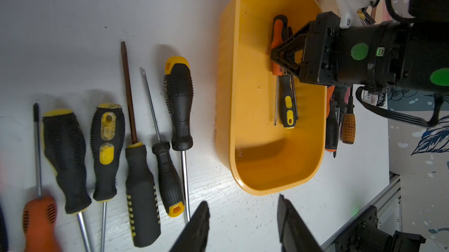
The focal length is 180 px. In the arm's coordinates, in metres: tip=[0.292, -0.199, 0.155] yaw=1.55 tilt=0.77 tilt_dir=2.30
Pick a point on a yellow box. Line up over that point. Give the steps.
Yellow box: at (272, 157)
Spot straight below the gripper: (175, 155)
Gap right in the image ≈ 0.149 m
Gap up in the image ≈ -0.021 m
Image right, in the arm's axes = (cos(yaw), sin(yaw)) = (cos(1.55), sin(1.55)) = (0.021, 1.000)
Image up, in the arm's axes = (-sin(yaw), cos(yaw)) = (-1.000, 0.021)
Move = gap right × image right + gap up × image up = 0.149 × (0.021, 1.000) + (-0.021) × (-1.000, 0.021) = (0.024, 0.149) m
Goal = tip + move = (0.292, -0.199) + (0.024, 0.149) = (0.316, -0.050) m
Length of the move = √(0.024² + 0.149²) = 0.151 m
Lined up before moving (within 0.02 m)? 0.151 ≥ 0.02, so no
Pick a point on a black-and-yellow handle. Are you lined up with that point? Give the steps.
Black-and-yellow handle: at (109, 121)
Spot straight below the gripper: (175, 155)
Gap right in the image ≈ -0.062 m
Gap up in the image ≈ 0.040 m
Image right, in the arm's axes = (cos(yaw), sin(yaw)) = (cos(1.55), sin(1.55)) = (0.021, 1.000)
Image up, in the arm's axes = (-sin(yaw), cos(yaw)) = (-1.000, 0.021)
Move = gap right × image right + gap up × image up = -0.062 × (0.021, 1.000) + 0.040 × (-1.000, 0.021) = (-0.041, -0.061) m
Goal = tip + move = (0.292, -0.199) + (-0.041, -0.061) = (0.251, -0.260) m
Length of the move = √((-0.041)² + (-0.061)²) = 0.073 m
Lined up (within 0.02 m)? 0.073 ≥ 0.02, so no
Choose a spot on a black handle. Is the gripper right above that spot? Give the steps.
Black handle: at (140, 186)
Spot straight below the gripper: (175, 155)
Gap right in the image ≈ -0.038 m
Gap up in the image ≈ -0.019 m
Image right, in the arm's axes = (cos(yaw), sin(yaw)) = (cos(1.55), sin(1.55)) = (0.021, 1.000)
Image up, in the arm's axes = (-sin(yaw), cos(yaw)) = (-1.000, 0.021)
Move = gap right × image right + gap up × image up = -0.038 × (0.021, 1.000) + (-0.019) × (-1.000, 0.021) = (0.018, -0.038) m
Goal = tip + move = (0.292, -0.199) + (0.018, -0.038) = (0.310, -0.237) m
Length of the move = √(0.018² + (-0.038)²) = 0.042 m
Lined up (within 0.02 m)? 0.042 ≥ 0.02, so no
